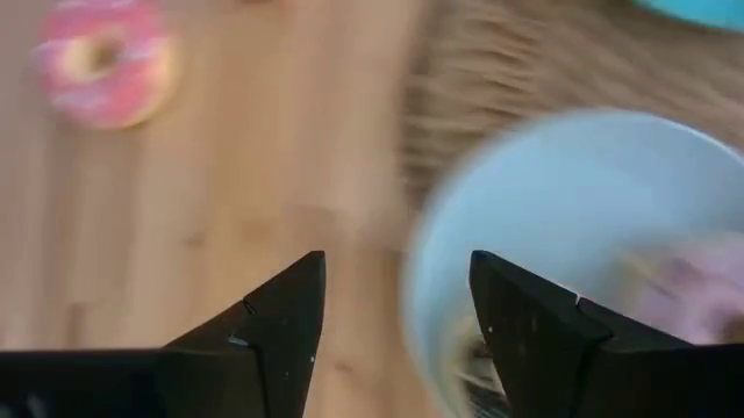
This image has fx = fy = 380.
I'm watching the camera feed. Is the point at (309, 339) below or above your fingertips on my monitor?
Below
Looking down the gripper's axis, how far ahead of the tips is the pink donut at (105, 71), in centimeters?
Approximately 16.6 centimeters
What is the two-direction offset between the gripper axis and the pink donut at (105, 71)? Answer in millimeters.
185 millimeters to the left, 53 millimeters up
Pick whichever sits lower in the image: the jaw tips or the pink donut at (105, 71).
The jaw tips
